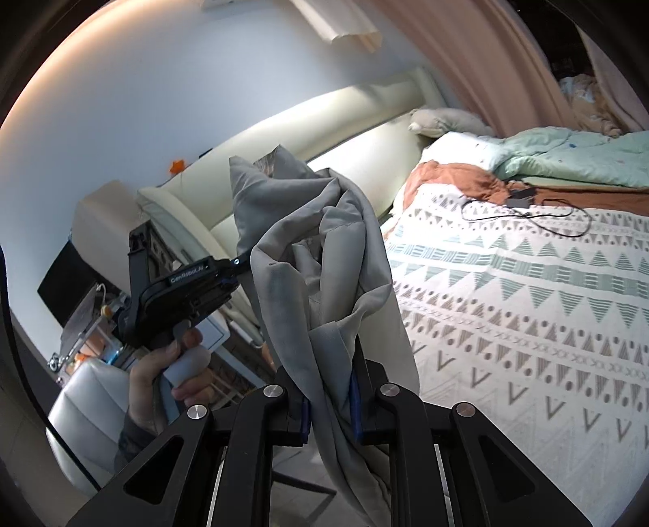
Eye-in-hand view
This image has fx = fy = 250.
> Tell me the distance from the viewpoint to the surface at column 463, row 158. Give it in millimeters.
869
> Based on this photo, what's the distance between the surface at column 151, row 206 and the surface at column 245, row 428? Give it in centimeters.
82.8
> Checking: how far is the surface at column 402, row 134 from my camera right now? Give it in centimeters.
111.8
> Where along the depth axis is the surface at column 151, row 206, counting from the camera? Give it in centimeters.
62.6
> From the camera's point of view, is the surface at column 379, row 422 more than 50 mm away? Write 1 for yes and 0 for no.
1
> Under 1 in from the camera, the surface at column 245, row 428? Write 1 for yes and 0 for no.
0
